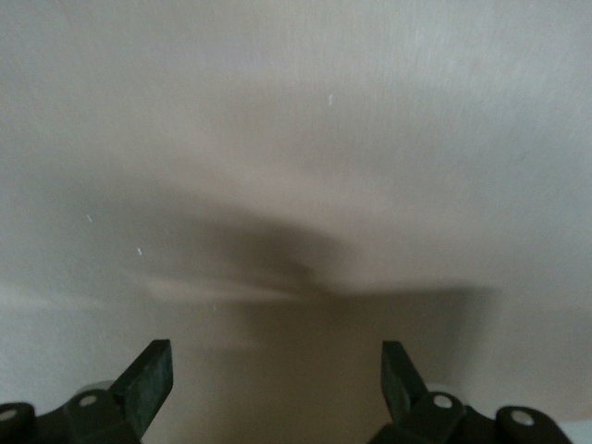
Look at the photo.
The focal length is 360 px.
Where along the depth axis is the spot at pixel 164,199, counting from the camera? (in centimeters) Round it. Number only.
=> 16
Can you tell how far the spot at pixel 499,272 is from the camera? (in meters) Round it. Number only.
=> 0.19
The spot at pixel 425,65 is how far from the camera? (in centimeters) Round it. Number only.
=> 14
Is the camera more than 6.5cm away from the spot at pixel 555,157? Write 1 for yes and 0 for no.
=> 1
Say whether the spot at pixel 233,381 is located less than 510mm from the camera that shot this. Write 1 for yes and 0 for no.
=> 1
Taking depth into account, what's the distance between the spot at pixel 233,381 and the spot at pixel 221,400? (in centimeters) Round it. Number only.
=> 2
